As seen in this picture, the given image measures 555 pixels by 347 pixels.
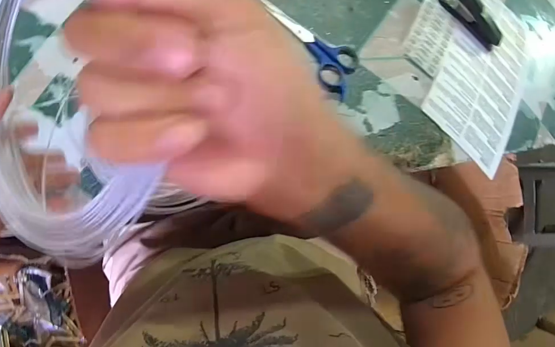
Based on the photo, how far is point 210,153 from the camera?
14.4 centimetres

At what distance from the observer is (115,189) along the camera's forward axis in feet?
0.411

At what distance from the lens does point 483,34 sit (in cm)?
45.4

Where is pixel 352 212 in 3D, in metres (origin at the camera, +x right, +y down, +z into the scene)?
(0.043, 0.022, 0.193)

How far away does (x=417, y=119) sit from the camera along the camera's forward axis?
451 millimetres

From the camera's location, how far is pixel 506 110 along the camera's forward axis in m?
0.478

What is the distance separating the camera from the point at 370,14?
456 millimetres

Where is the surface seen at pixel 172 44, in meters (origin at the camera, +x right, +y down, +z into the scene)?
(-0.032, -0.041, 0.102)

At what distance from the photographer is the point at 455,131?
458 mm

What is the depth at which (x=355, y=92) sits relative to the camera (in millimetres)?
440

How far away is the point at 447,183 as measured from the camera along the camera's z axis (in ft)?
3.526
